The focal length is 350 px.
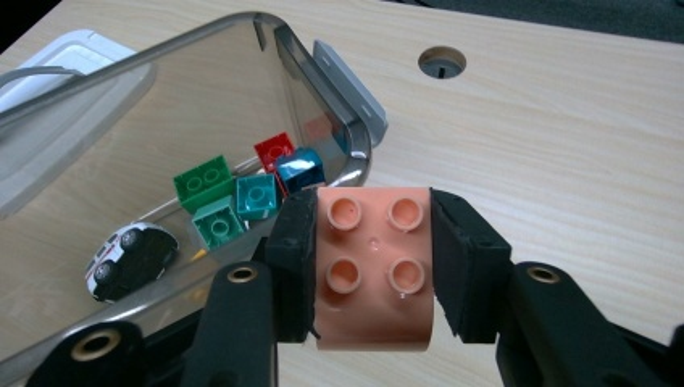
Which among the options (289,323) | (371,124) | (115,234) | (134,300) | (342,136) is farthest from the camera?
(115,234)

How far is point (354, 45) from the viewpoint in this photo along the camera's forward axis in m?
0.397

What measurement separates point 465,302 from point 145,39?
509mm

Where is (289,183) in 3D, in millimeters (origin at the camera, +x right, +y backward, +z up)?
(-39, -263, 8)

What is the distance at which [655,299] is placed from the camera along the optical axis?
0.244m

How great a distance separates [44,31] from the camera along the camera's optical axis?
0.474 m

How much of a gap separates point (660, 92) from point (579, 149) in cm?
10.4

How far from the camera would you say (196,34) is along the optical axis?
233mm

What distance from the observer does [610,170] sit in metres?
0.292

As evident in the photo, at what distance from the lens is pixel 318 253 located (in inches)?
3.91

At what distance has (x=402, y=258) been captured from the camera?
0.310 ft

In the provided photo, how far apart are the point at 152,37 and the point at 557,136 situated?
18.77 inches

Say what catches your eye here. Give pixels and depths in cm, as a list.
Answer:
- pink four-stud brick (373, 262): 9.8 cm
- bin (97, 105): 23.6 cm

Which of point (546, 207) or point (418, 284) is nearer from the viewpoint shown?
point (418, 284)

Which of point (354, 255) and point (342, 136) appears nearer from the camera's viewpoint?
point (354, 255)

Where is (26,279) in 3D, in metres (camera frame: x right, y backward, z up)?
(-0.275, -0.304, -0.076)

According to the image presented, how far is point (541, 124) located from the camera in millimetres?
320

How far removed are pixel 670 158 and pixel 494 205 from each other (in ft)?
0.505
